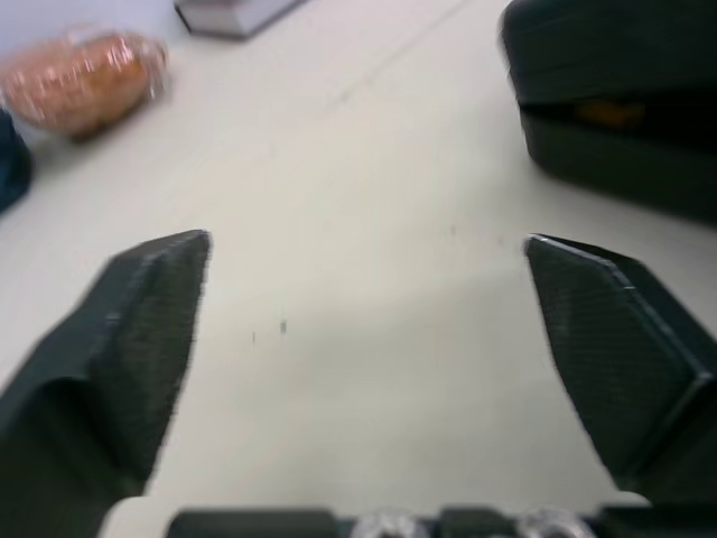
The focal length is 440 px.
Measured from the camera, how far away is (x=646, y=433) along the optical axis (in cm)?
6.3

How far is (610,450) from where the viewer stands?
2.76 inches

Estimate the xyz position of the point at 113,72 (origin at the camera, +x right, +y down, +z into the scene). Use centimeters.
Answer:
(-22.0, -17.6, 39.4)

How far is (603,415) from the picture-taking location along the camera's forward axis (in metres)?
0.072

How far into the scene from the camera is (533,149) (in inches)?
7.06

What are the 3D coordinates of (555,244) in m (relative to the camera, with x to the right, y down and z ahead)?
(0.040, -0.005, 0.088)

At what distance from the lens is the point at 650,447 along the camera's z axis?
0.207 ft

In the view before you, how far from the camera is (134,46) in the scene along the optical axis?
405mm

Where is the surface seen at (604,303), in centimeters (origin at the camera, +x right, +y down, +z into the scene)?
(4.0, 0.6, 7.1)

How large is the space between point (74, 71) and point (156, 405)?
0.427m

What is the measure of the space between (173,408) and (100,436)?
0.016 meters

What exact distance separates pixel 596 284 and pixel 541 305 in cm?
2.1

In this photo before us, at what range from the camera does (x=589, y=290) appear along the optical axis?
7.5cm

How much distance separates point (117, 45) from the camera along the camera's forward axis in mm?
398

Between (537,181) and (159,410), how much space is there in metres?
0.170

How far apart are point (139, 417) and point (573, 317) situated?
0.075 m

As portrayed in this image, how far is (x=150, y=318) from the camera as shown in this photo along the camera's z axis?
69 millimetres
